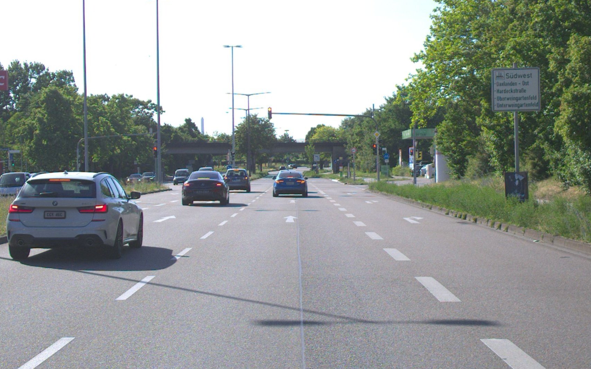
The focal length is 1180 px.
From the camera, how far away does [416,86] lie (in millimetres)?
74274

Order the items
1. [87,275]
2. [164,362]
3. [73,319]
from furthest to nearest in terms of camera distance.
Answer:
1. [87,275]
2. [73,319]
3. [164,362]

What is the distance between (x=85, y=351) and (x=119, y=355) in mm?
299

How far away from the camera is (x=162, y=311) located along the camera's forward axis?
40.7 feet

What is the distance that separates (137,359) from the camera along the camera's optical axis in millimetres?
9294

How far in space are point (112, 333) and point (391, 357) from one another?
2723mm

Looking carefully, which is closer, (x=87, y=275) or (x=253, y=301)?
(x=253, y=301)

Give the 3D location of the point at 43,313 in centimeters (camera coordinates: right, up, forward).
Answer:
(-259, -132, 1219)

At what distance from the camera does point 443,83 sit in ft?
238

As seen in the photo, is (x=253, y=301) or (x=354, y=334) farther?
(x=253, y=301)

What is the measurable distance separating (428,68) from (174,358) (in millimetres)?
67959

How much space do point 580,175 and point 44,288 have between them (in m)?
31.8

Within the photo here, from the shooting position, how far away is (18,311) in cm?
1244

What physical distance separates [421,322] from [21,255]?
9.51 meters

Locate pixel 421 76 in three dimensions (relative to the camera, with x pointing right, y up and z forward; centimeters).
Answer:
(801, 686, 7526)

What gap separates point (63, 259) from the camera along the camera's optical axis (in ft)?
62.0

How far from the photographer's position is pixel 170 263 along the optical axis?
60.6 ft

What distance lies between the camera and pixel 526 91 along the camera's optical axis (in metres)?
32.4

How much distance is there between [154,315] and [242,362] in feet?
9.87

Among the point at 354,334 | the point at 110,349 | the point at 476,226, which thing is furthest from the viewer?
the point at 476,226

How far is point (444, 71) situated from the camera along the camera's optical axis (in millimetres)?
72395

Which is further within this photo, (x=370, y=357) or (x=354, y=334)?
(x=354, y=334)

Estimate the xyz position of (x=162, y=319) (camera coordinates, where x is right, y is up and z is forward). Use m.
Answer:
(-1.33, -1.34, 11.78)
